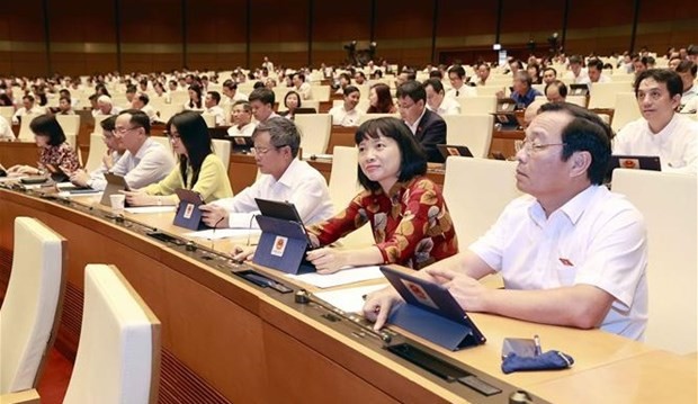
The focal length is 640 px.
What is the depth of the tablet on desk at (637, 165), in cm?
239.5
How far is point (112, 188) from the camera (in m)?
2.97
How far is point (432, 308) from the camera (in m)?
1.21
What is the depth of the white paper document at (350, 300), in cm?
150.9
